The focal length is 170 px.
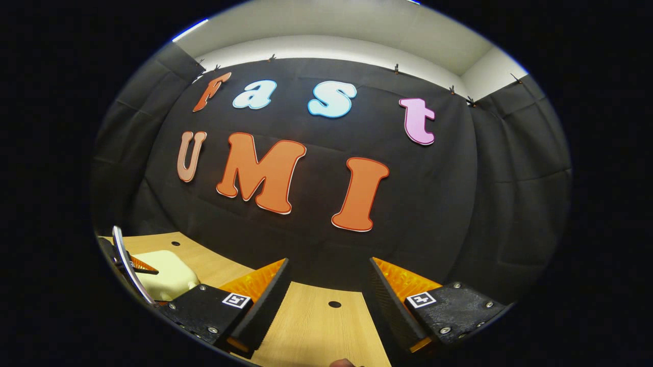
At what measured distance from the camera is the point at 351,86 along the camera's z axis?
1.971 ft

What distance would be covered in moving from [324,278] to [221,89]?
123.2cm

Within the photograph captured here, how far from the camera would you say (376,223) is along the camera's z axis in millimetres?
583

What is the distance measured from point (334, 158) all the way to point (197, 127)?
75.7 cm

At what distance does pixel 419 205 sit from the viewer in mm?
583

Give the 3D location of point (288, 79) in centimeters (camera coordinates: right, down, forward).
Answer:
(-19.6, -60.1, 61.5)

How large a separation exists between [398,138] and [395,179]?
18.8 centimetres

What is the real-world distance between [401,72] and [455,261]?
116.8 centimetres

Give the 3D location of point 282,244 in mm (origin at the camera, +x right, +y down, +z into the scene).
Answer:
(-180, 248, 589)

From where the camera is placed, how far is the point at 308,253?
58.8cm

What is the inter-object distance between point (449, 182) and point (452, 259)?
1.448 feet

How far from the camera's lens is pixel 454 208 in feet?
1.90

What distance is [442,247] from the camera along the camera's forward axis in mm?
573

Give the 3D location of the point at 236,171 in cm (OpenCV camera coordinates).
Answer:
(-36.9, -7.7, 58.5)

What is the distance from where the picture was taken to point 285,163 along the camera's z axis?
22.90 inches

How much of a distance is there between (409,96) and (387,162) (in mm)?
429

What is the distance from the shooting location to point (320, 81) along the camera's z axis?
60.7 centimetres

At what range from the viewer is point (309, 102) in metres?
0.60
